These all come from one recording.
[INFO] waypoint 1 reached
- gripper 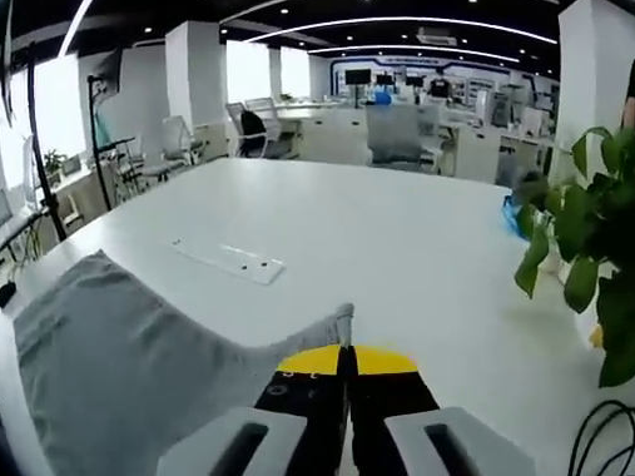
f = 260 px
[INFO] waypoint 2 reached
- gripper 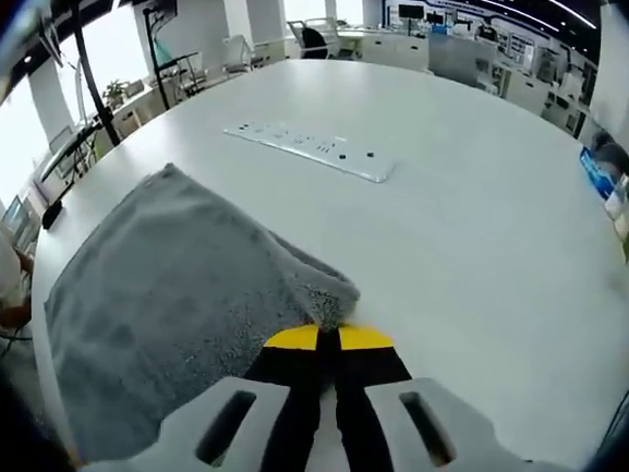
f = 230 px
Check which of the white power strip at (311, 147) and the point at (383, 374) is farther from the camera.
The white power strip at (311, 147).

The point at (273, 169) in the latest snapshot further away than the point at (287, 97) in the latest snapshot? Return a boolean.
False

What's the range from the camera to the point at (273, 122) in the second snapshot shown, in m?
0.35m.

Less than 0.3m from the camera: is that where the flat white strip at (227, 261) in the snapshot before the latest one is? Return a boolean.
False

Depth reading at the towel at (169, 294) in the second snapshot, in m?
0.15m.

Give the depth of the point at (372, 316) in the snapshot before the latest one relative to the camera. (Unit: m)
0.32m.

